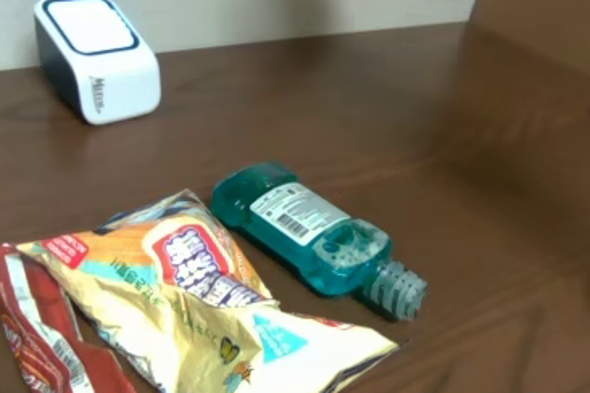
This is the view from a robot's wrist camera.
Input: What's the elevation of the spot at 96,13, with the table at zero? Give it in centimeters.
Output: 8.2 cm.
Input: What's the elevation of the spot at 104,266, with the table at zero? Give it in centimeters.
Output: 4.7 cm.
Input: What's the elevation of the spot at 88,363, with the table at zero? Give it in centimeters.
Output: 3.3 cm.
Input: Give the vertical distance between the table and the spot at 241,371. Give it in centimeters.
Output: 6.4 cm.
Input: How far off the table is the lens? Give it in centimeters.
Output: 26.4 cm.
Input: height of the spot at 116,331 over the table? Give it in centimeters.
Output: 1.9 cm.
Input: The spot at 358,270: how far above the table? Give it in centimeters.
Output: 2.9 cm.
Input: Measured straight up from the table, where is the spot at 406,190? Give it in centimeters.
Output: 0.0 cm.
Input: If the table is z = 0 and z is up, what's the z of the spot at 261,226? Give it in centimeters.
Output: 2.7 cm.
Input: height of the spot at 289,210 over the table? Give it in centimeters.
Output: 4.1 cm.
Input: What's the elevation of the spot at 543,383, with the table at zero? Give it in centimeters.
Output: 0.0 cm.
